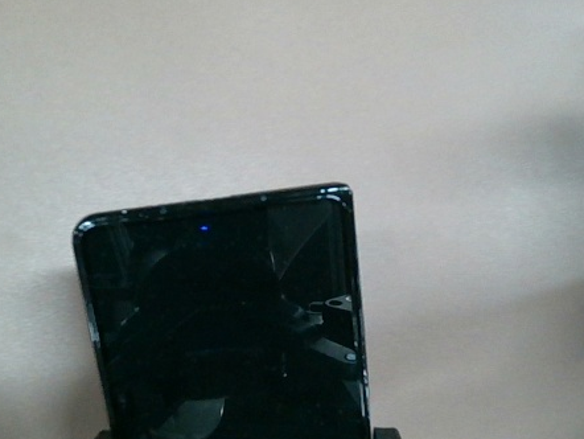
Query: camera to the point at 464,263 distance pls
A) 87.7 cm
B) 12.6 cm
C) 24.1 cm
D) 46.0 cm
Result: C) 24.1 cm
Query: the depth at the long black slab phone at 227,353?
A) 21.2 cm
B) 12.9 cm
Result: B) 12.9 cm
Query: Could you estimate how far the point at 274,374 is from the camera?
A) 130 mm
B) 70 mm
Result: A) 130 mm
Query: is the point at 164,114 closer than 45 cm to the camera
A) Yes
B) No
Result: A) Yes
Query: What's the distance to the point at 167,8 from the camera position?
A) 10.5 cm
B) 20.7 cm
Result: B) 20.7 cm
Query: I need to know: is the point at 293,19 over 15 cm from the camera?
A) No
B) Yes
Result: B) Yes
